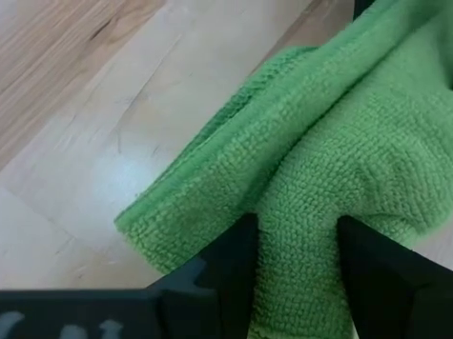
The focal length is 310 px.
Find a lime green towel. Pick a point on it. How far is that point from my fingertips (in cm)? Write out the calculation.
Where the fingertips would meet: pixel (292, 228), depth ≈ 11.0 cm
Lime green towel: pixel (344, 136), depth ≈ 10.2 cm
Forward = object depth − fingertip depth = 10.2 − 11.0 = -0.8 cm
Right of the fingertips ≈ 1.6 cm
Down from the fingertips ≈ -3.2 cm
Total distance = √(forward² + right² + down²) = √((-0.8)² + 1.6² + (-3.2)²) = 3.7 cm
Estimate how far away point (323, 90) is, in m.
0.105
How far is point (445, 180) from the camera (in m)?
0.102
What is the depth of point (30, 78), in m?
0.110
